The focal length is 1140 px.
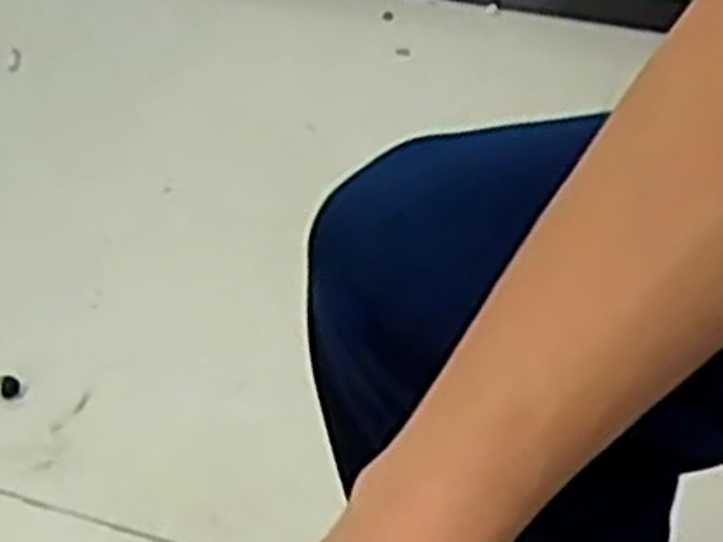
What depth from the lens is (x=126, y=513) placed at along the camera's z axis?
895 mm

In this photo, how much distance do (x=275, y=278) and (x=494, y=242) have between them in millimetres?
695

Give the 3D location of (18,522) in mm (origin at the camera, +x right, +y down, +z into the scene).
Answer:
(-271, 198, 883)

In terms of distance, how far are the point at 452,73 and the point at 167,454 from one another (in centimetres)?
59.0

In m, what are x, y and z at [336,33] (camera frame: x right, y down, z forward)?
(-0.030, -0.272, 1.318)

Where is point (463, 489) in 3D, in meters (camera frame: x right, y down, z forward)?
(0.029, 0.064, 0.331)

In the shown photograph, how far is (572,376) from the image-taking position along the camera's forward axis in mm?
330

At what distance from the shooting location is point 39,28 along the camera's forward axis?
1.295 m

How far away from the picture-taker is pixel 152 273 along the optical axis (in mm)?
1106

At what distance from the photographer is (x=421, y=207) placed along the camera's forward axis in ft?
1.409

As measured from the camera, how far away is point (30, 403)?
97.3 cm

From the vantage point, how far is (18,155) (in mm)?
1183

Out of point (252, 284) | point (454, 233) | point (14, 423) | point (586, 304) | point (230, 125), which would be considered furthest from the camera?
point (230, 125)

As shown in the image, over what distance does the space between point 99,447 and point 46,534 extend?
0.291ft

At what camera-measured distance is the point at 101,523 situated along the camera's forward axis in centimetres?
88.8

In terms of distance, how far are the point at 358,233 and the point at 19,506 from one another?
571 mm

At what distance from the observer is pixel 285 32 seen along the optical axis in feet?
4.309

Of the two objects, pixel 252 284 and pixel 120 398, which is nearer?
pixel 120 398

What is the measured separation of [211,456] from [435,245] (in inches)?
21.90

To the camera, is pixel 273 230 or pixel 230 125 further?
pixel 230 125

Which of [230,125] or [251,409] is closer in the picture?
[251,409]

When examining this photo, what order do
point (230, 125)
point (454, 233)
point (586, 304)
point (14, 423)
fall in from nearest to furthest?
point (586, 304) → point (454, 233) → point (14, 423) → point (230, 125)

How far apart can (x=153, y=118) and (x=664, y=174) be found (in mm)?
984
